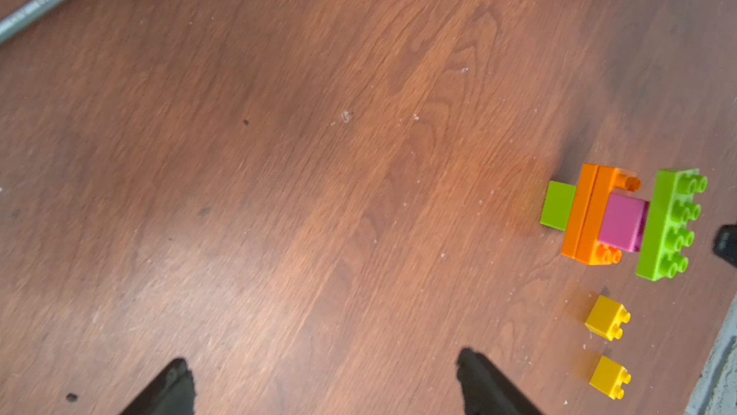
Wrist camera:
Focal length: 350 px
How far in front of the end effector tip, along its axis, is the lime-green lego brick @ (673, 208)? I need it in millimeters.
126
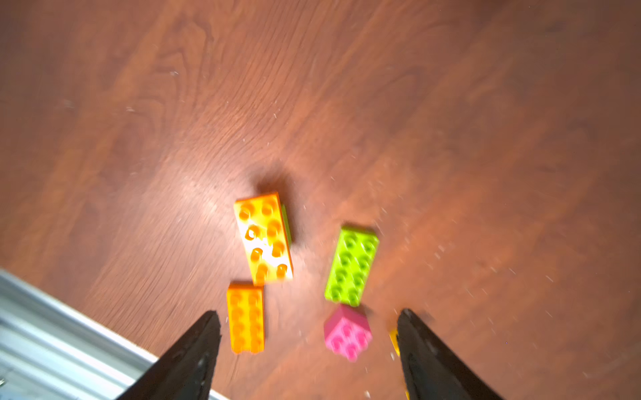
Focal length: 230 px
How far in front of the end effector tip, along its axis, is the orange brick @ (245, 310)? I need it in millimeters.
76
